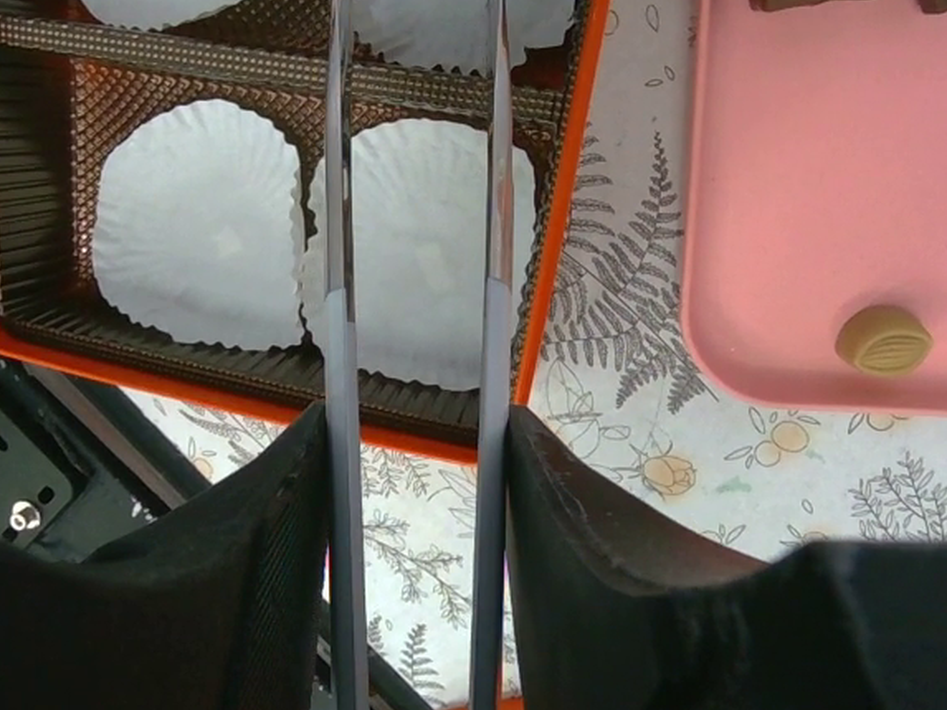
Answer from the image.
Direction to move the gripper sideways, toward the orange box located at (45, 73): left.
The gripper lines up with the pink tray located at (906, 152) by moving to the right.
